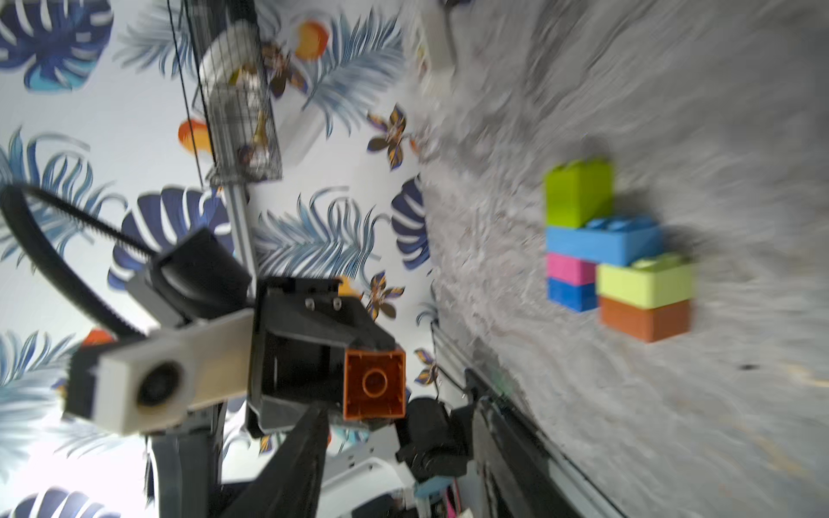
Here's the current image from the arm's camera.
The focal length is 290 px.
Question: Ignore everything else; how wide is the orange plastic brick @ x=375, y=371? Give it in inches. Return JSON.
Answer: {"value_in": 1.2}

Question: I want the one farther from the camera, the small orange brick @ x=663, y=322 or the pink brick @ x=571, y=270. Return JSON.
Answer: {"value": "pink brick"}

